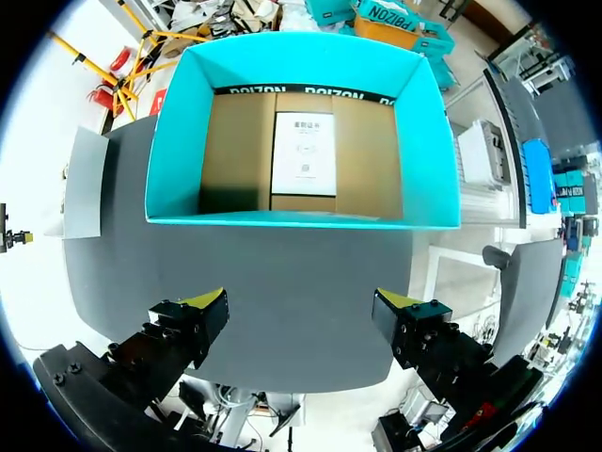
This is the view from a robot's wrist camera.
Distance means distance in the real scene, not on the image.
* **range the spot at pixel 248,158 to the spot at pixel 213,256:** 196 millimeters
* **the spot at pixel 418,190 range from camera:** 298 millimeters
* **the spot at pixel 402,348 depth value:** 72 millimeters
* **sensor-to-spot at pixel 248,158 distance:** 346 millimeters
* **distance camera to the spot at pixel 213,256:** 347 millimeters
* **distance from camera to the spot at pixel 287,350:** 352 millimeters
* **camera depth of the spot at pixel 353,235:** 351 millimeters
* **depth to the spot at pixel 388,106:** 345 millimeters
